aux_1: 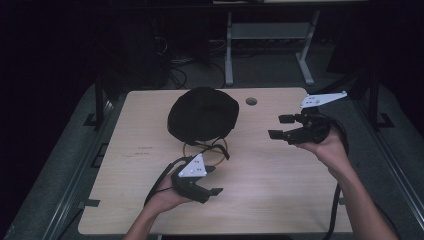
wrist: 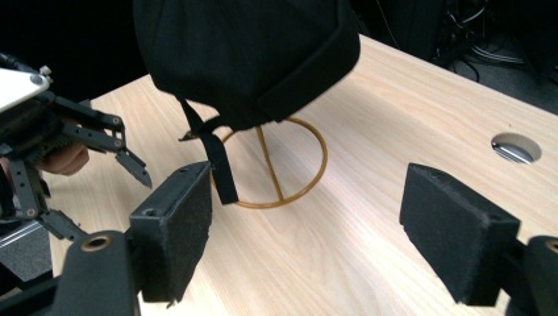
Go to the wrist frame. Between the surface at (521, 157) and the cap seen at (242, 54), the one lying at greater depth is the surface at (521, 157).
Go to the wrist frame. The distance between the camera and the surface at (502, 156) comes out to 33.5 centimetres.
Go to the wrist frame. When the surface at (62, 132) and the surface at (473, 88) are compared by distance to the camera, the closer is the surface at (62, 132).
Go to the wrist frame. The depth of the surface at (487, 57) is 147.9 centimetres.
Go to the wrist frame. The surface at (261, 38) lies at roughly 18.4 centimetres from the camera.
